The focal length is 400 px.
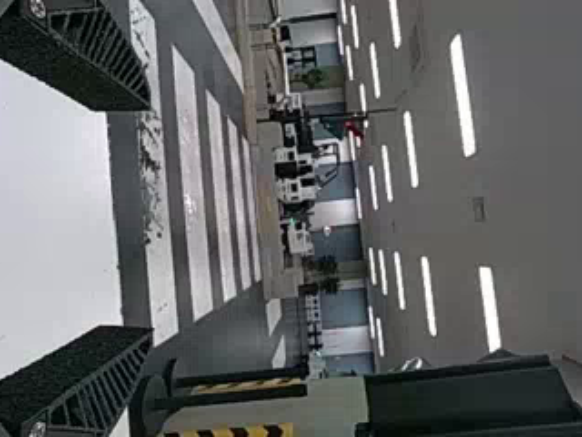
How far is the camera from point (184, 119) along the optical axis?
11.060 feet

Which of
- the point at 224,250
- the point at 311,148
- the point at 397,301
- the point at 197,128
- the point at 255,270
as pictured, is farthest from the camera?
the point at 311,148

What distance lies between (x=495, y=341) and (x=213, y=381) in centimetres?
284.5

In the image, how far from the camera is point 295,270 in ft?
28.29

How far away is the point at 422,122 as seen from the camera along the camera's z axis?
5704 mm

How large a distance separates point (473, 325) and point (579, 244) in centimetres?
227.5

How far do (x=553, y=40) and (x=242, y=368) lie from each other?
4.17 meters

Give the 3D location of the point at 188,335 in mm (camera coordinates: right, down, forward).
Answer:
(-759, 867, 2930)

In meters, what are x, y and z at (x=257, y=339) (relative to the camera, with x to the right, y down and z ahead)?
(-0.475, 1.708, 5.588)

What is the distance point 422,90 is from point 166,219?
429.5 cm

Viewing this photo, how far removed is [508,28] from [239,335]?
3.96 metres

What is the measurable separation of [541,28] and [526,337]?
2.40 m

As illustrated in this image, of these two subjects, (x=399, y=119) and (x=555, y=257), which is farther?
(x=399, y=119)

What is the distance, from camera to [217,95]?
15.180 ft

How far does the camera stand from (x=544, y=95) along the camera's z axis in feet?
8.82

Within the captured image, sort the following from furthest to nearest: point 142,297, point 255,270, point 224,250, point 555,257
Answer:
point 255,270, point 224,250, point 555,257, point 142,297

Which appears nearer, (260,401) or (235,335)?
(260,401)

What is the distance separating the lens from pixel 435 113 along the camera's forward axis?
5104mm

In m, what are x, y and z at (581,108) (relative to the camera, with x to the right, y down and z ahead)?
(1.760, -0.669, 2.339)

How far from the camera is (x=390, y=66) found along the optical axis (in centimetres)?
716.7

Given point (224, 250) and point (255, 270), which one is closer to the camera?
point (224, 250)

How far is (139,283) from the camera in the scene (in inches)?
89.08

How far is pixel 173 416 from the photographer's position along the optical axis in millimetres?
2410
